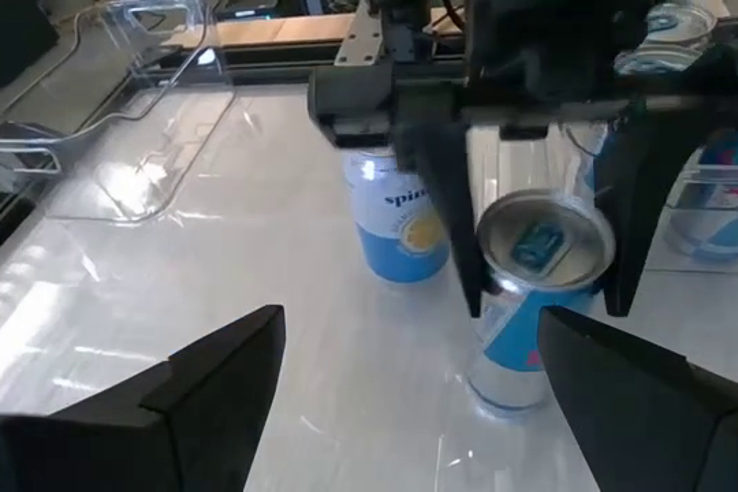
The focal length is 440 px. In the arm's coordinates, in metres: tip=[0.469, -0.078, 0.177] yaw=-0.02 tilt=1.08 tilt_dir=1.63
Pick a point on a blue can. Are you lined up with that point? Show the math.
Blue can: at (406, 250)
Spot straight below the gripper: below the image
Error right in the image ≈ -0.010 m
Error up in the image ≈ 0.139 m
Image right, in the arm's axes = (cos(yaw), sin(yaw)) = (cos(-0.02), sin(-0.02)) = (1.000, -0.020)
Image up, in the arm's axes = (-sin(yaw), cos(yaw)) = (0.020, 1.000)
Move = error right · image right + error up · image up = -0.010 · (1.000, -0.020) + 0.139 · (0.020, 1.000) = (-0.007, 0.139) m
Target = tip + move = (0.469, -0.078) + (-0.007, 0.139) = (0.462, 0.061) m
Distance to move = √((-0.007)² + 0.139²) = 0.139 m
Lined up (within 0.02 m)? 0.139 ≥ 0.02, so no
